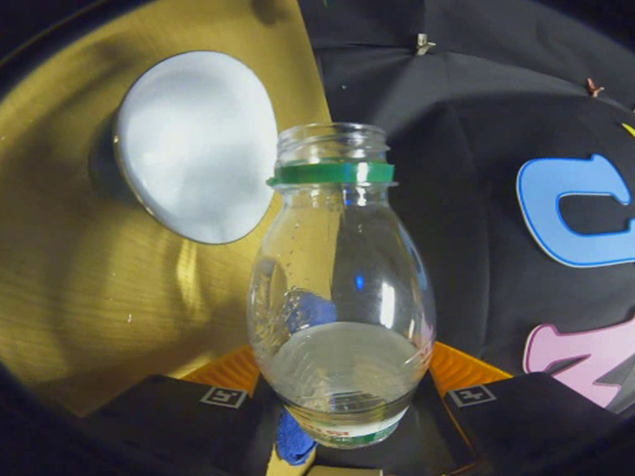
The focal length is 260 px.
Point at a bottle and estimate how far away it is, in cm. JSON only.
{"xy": [340, 307], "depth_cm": 7.2}
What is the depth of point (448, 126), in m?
0.397
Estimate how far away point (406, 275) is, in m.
0.078
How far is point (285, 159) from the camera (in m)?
0.076
